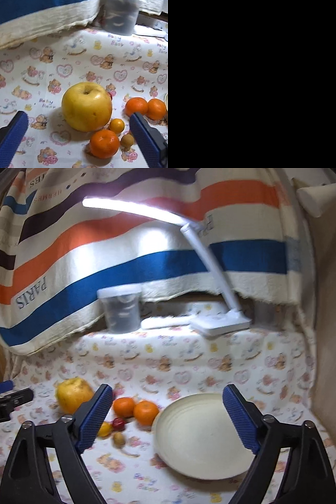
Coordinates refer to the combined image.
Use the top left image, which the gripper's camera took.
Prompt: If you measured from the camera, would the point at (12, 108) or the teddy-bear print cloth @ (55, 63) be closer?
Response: The point at (12, 108)

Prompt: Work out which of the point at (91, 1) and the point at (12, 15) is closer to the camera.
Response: The point at (12, 15)

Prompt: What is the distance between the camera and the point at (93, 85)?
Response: 235 millimeters

